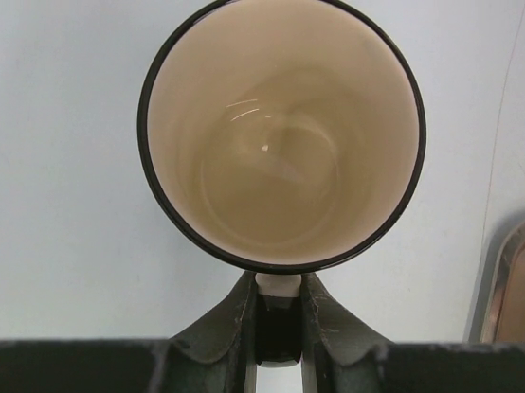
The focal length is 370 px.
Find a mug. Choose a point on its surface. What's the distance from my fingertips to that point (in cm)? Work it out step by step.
Where the fingertips would meet: at (280, 274), depth ~ 14.9 cm
Mug: at (282, 132), depth ~ 16.4 cm
Ahead = object depth - fingertip depth = 16.4 - 14.9 = 1.5 cm
Right of the fingertips ~ 0.1 cm
Down from the fingertips ~ -6.1 cm
Distance = sqrt(ahead**2 + right**2 + down**2) = sqrt(1.5**2 + 0.1**2 + (-6.1)**2) = 6.3 cm
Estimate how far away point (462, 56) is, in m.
0.244
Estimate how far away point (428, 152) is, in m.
0.240
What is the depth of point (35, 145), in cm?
21.1
